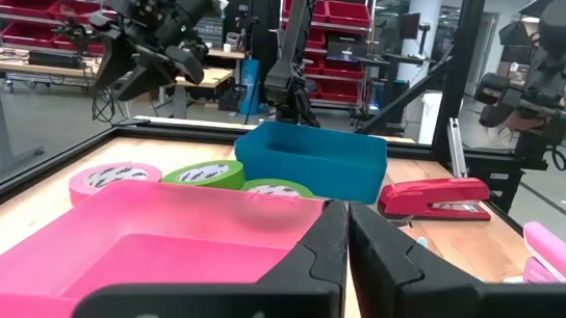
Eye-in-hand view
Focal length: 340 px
Query: Based on the wrist camera, what up or down move of the end effector aligns it with the pink tray at pixel (154, 233)?
Result: Estimate: 16.5 cm down.
Query: sideways move needed to align with the pink tray at pixel (154, 233)?
Result: About 20.8 cm to the left, I think.
Query: How far ahead of the fingertips is the pink stapler at pixel (441, 199), measured along the gripper's pointing direction?
Result: Something like 36.1 cm.
Query: Tell me whether the jaws would still fall short of the pink tray at pixel (154, 233) once pushed 50 cm along their axis. Answer yes or no.
Result: no
Query: For alignment with the pink stapler at pixel (441, 199), is a rightward move of the end effector required? Answer yes or no.
Result: yes
